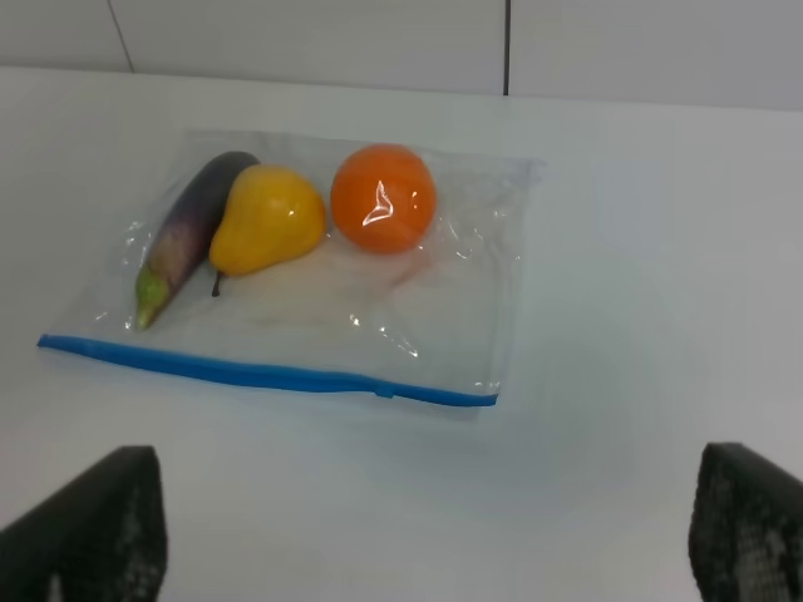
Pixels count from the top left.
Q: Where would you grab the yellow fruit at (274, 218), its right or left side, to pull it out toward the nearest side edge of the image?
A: left
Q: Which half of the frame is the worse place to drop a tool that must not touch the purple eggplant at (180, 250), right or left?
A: left
